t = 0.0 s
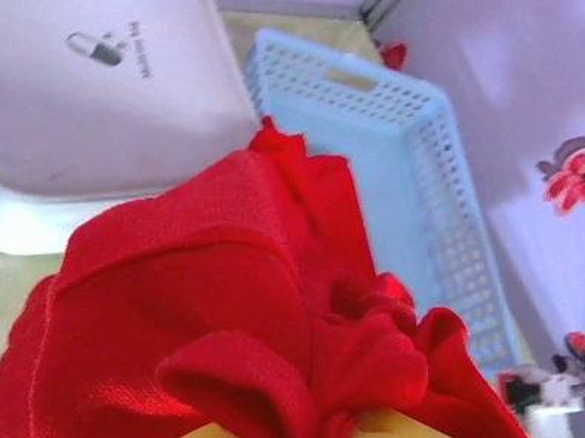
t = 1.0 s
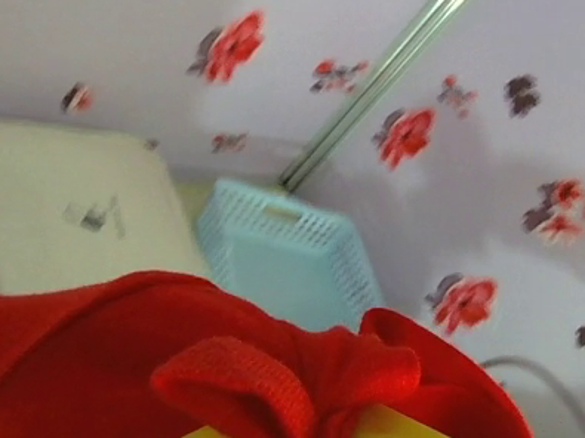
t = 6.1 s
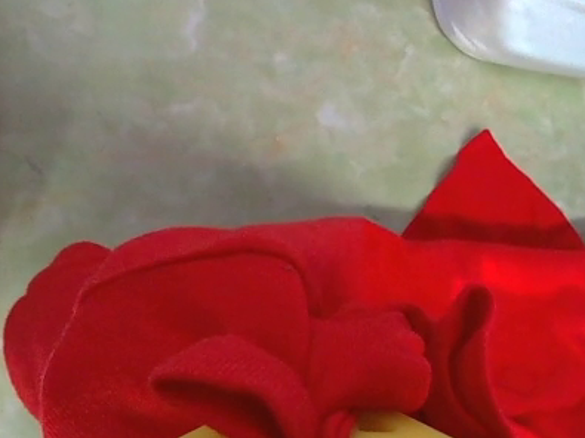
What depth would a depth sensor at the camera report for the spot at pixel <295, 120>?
0.354 m
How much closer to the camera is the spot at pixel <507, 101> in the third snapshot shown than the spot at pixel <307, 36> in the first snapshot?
0.325 m
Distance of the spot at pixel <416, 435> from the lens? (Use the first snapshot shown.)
0.076 m
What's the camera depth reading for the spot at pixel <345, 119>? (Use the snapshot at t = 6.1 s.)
0.367 m
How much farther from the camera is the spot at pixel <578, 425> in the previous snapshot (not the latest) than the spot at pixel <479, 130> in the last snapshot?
0.346 m
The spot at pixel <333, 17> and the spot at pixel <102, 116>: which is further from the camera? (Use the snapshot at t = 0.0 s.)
the spot at pixel <333, 17>
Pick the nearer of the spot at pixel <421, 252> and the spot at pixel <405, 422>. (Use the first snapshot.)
the spot at pixel <405, 422>
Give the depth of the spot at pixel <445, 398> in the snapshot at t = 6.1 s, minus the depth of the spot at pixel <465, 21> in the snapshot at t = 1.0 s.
-0.767 m
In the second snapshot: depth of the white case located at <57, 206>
0.591 m
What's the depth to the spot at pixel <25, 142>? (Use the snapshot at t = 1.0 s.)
0.615 m
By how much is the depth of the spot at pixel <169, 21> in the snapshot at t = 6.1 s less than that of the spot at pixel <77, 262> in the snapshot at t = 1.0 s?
0.220 m
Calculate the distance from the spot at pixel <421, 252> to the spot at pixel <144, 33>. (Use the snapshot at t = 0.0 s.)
0.378 m
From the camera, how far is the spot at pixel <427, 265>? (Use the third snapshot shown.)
0.330 m
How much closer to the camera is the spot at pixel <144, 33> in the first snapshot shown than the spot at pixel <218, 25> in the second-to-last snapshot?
0.244 m
